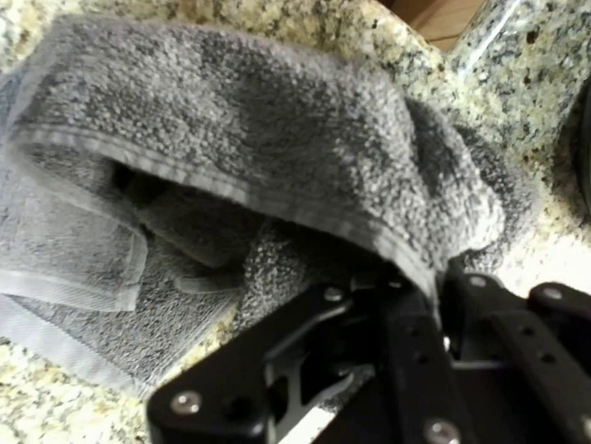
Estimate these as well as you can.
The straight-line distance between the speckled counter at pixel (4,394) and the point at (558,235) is 41.6cm.
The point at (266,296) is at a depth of 15.0cm.
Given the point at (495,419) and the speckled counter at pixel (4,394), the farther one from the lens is the speckled counter at pixel (4,394).
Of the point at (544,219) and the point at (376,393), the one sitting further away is the point at (544,219).
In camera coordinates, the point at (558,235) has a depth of 31.5cm.
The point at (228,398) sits 8.7cm from the camera.
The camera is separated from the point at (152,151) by 13.4cm.
